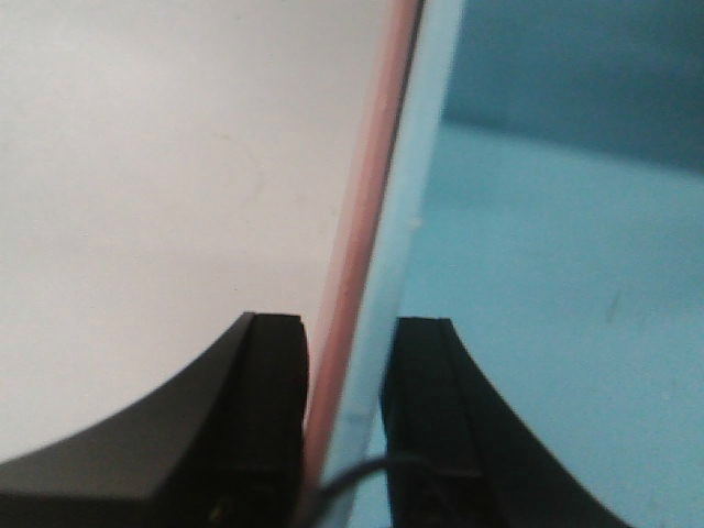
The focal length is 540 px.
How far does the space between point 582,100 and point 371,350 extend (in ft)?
0.506

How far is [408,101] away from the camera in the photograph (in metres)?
0.104

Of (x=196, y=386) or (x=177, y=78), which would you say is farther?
(x=177, y=78)

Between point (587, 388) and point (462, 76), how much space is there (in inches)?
5.37

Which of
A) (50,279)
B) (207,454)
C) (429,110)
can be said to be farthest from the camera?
(50,279)

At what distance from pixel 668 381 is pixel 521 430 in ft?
0.536

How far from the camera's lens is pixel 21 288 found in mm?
280

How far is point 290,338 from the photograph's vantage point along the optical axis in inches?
4.26

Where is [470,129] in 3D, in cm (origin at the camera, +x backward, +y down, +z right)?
(-22.6, -4.5, 5.3)

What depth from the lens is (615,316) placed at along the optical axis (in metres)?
0.202

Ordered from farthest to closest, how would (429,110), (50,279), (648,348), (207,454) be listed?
(50,279)
(648,348)
(429,110)
(207,454)

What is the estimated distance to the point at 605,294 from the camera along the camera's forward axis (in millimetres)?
200

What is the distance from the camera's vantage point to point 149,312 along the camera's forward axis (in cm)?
28.6

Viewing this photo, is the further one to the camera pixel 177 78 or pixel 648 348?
pixel 177 78

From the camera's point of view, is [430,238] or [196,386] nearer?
[196,386]

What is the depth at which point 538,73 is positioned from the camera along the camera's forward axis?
21.7 centimetres

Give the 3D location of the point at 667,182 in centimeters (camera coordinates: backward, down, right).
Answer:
(-20.4, -2.0, 12.1)

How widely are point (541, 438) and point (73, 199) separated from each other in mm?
253

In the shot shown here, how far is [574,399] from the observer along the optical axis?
21.0 cm

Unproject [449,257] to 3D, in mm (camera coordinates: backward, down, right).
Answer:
(-227, 9, 45)

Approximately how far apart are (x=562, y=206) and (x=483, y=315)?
0.052m

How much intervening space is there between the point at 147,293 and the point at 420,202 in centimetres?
15.1

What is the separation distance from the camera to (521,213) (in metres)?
0.208
